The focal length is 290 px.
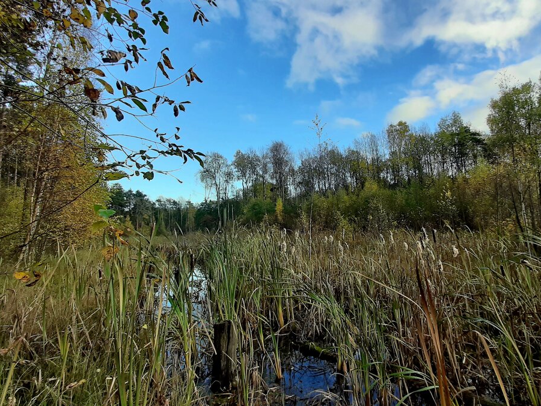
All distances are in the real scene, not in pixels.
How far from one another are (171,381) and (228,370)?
0.51 m

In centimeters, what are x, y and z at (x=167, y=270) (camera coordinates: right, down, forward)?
(-68, 45, 197)

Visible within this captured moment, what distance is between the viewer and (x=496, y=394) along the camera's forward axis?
219 cm

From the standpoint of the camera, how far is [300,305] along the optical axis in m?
4.28

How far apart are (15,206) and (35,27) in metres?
6.72

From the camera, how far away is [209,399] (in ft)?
7.99

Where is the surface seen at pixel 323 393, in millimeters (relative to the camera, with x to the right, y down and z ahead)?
(401, 1402, 2088)

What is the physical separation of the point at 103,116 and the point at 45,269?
1797 mm

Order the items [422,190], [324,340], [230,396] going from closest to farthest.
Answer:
[230,396] < [324,340] < [422,190]

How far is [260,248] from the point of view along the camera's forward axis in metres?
4.75

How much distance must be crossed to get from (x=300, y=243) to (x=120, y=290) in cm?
458

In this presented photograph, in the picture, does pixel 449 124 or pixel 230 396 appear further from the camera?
pixel 449 124

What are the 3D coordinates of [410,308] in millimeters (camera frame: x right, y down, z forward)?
(1117, 833, 2189)

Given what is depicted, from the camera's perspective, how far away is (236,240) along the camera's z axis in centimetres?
467

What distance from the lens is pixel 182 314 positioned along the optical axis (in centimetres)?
228

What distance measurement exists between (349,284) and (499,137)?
66.2 feet

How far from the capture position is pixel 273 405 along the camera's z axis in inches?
93.3

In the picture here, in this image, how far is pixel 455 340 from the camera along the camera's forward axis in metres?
2.31

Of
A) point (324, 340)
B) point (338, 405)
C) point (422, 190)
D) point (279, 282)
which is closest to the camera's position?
point (338, 405)

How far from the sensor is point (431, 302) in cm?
88

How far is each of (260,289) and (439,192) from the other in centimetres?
2049

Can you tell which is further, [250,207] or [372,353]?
[250,207]

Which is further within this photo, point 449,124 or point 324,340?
point 449,124
